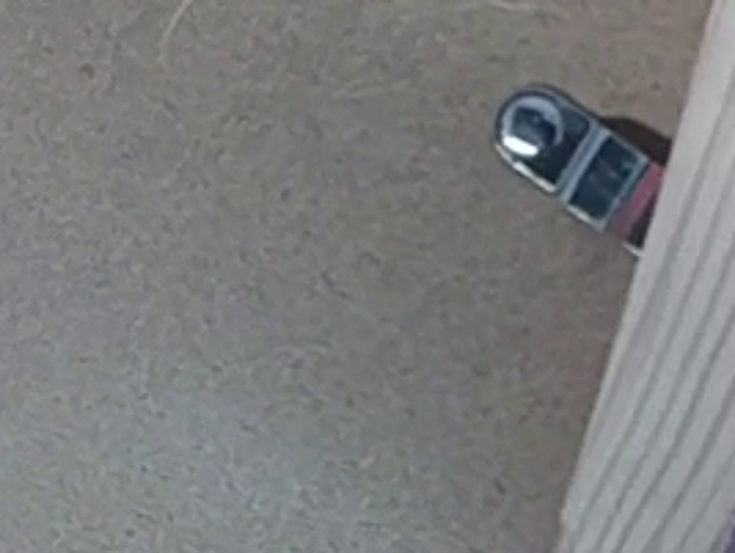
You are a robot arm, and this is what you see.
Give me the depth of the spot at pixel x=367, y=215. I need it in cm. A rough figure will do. 10
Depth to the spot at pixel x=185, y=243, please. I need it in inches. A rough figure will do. 4
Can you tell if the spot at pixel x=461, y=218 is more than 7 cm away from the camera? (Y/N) Y
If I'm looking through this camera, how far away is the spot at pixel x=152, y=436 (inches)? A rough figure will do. 4
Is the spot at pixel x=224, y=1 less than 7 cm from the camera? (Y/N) N
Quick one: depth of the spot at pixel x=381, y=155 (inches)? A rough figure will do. 4
